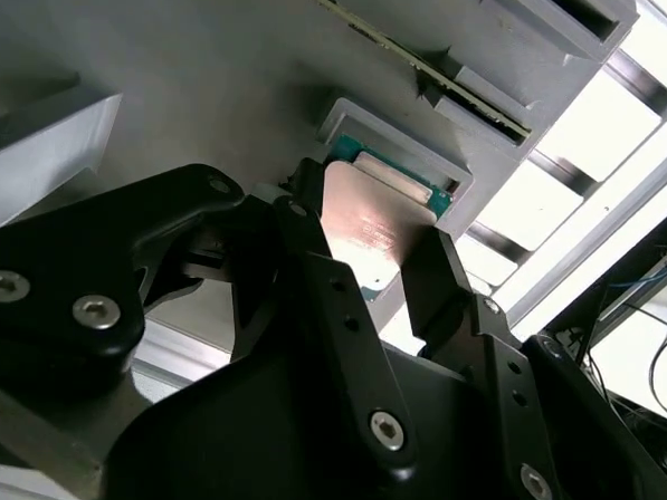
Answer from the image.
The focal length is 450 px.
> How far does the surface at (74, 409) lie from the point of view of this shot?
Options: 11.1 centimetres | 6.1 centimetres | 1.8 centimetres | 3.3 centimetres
6.1 centimetres
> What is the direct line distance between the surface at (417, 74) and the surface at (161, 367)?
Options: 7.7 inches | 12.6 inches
7.7 inches
